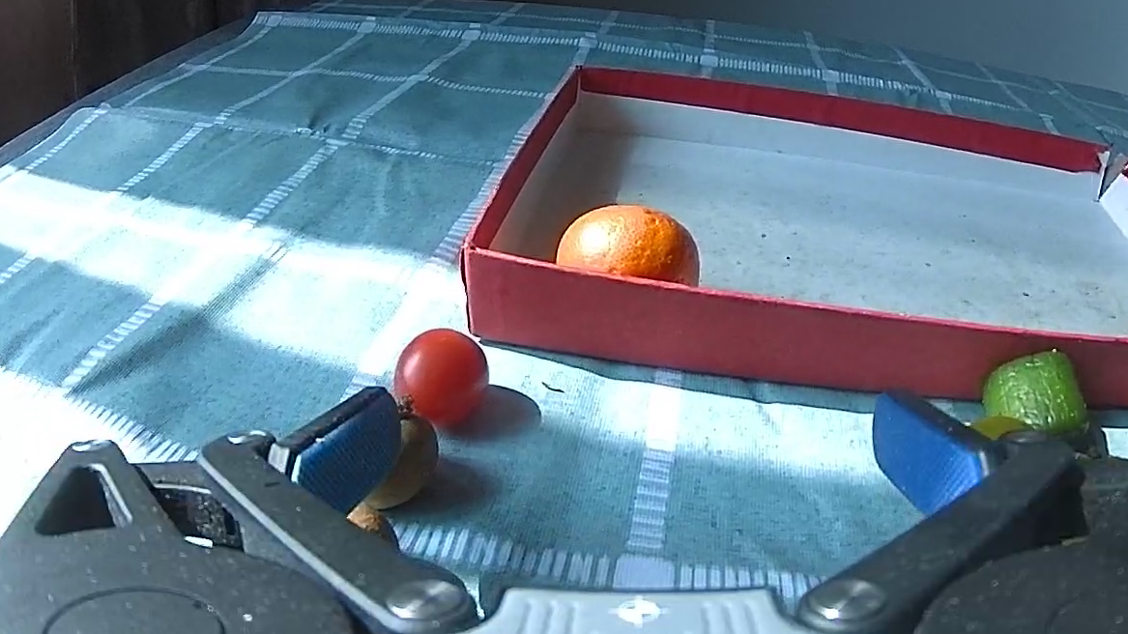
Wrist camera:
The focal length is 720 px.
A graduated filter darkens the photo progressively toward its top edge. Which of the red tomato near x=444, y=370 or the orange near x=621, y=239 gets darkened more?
The orange.
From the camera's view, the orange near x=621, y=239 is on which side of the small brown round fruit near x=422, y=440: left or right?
Right.
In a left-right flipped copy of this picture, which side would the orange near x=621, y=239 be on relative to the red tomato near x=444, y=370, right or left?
Left.
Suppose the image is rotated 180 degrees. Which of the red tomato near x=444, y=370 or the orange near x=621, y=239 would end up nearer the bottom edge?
The orange.
